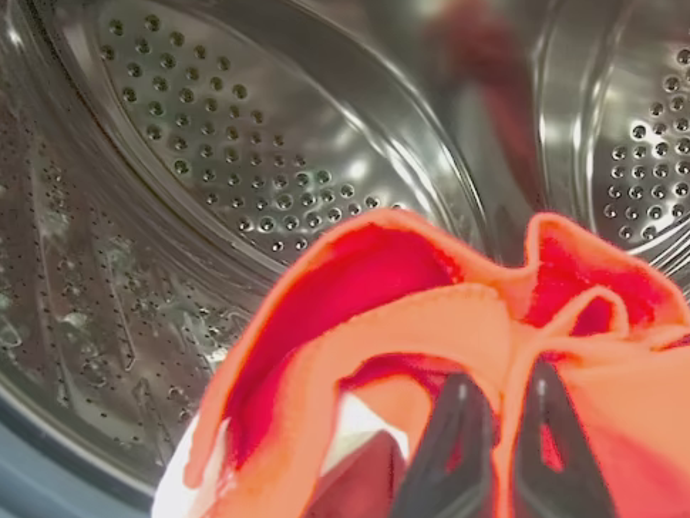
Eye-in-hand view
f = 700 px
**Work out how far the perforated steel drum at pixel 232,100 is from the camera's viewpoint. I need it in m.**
0.430

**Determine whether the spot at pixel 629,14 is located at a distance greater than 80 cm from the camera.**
No

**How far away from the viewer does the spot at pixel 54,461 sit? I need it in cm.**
22.7

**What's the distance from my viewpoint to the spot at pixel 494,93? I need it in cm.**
40.8

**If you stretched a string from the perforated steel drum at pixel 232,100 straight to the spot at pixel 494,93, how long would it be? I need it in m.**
0.154

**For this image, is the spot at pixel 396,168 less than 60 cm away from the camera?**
Yes

